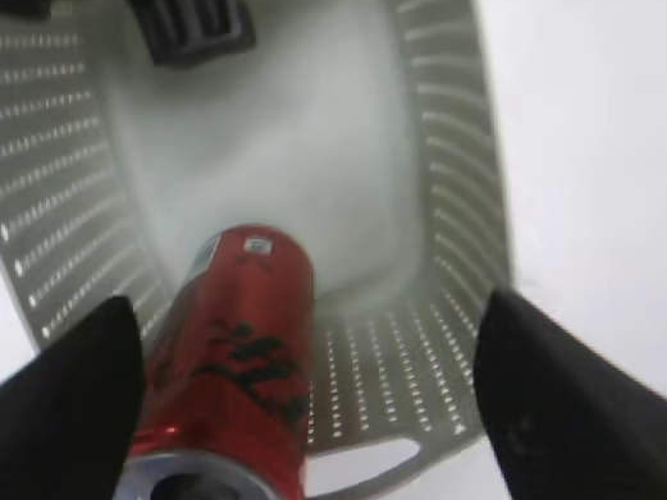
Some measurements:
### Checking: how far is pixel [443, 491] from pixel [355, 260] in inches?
5.5

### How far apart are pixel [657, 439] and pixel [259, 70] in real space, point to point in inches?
10.8

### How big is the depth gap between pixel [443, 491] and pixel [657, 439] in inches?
11.3

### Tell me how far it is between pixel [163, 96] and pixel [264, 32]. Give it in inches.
2.4

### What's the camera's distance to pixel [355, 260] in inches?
13.2

